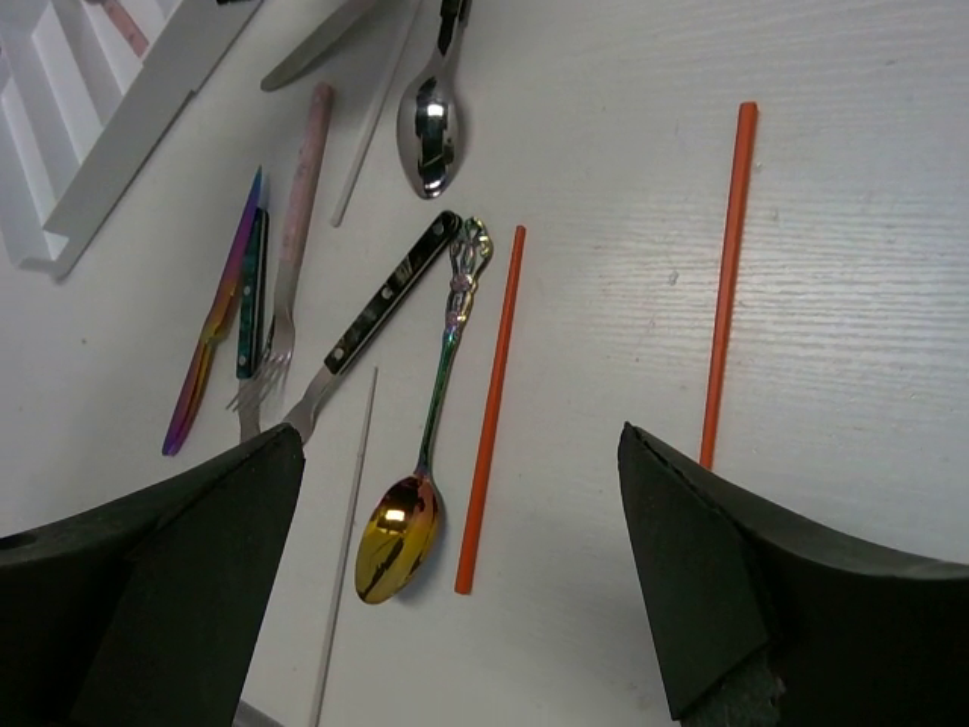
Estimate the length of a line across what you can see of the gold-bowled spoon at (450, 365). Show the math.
True size ≈ 19.4 cm
Opposite edges: (379, 601), (490, 236)
Size in the image = sqrt((490 - 379)^2 + (601 - 236)^2) = 382 px
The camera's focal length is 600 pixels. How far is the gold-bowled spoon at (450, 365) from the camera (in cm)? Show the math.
Depth = focal length * true size / size in the image = 600 * 19.4 / 382 = 30.5 cm
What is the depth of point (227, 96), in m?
0.431
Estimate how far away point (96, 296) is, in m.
0.502
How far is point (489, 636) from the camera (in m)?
0.294
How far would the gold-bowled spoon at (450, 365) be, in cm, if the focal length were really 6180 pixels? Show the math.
Depth = focal length * true size / size in the image = 6180 * 19.4 / 382 = 313.9 cm
